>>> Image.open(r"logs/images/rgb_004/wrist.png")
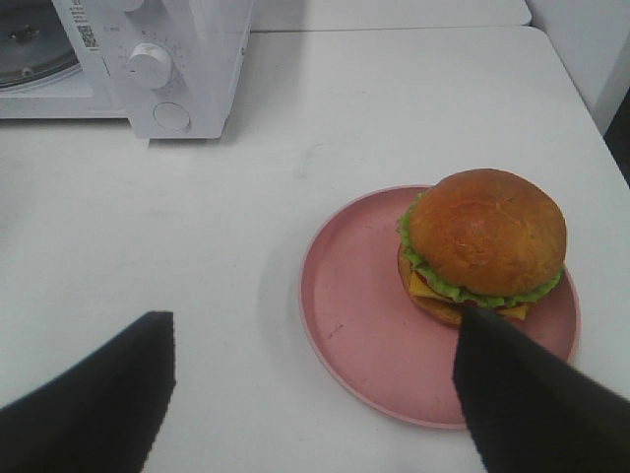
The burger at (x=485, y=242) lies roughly 0.231 meters from the fingertips.
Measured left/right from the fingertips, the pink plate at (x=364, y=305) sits 0.045 meters to the right.
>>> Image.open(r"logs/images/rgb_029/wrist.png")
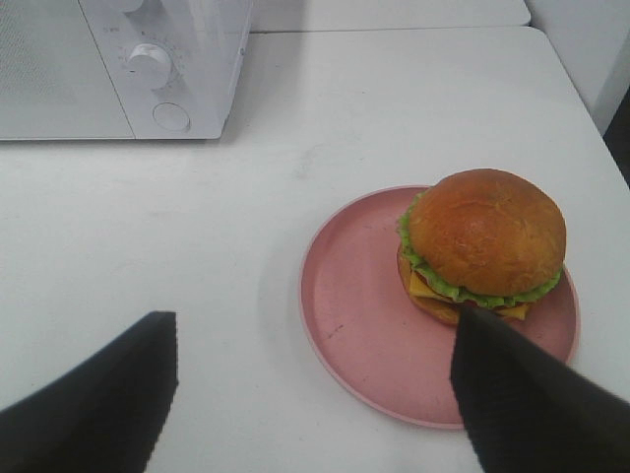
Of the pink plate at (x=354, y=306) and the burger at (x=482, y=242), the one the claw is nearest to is the burger.
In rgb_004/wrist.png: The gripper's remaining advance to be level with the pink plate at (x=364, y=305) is 0.241 meters.
